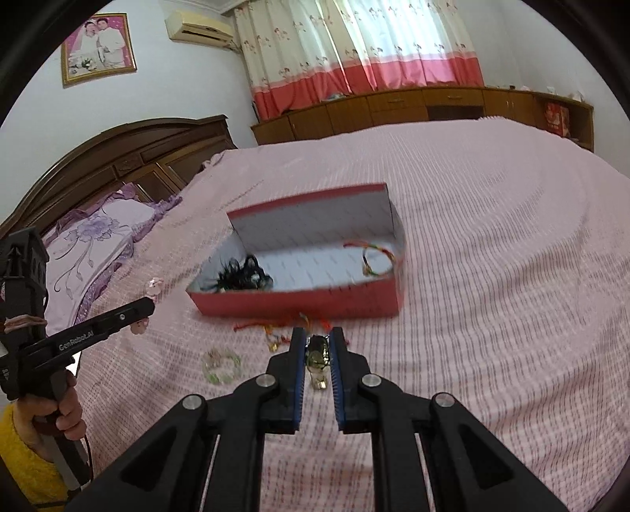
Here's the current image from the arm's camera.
**hey which is further back, the red box at (299,305) or the gold pearl earring at (318,353)
(A) the gold pearl earring
(B) the red box**
B

**Which one's further back, the point at (260,109) or the point at (212,333)?
(A) the point at (260,109)
(B) the point at (212,333)**
A

**What's the range from the camera to the point at (155,374)?
(A) 9.4 inches
(B) 14.3 inches**
A

**Is the point at (278,164) nearer than 30 inches to the camera or not?
(A) No
(B) Yes**
A

**Distance of the point at (212,333) relative to the red box at (299,305)?
(A) 8.8 inches
(B) 5.3 inches**
B

**is the point at (332,131) nearer to camera compared to the point at (309,405)
(A) Yes
(B) No**
B

**In three-dimensional space, how far apart are the gold pearl earring at (318,353) and the point at (155,374)?
(A) 5.1 inches
(B) 10.2 inches**
B

**What's the straight distance from the point at (309,405) over to the point at (260,109)?
(A) 57.9 inches
(B) 32.4 inches
(C) 103.4 inches**
C

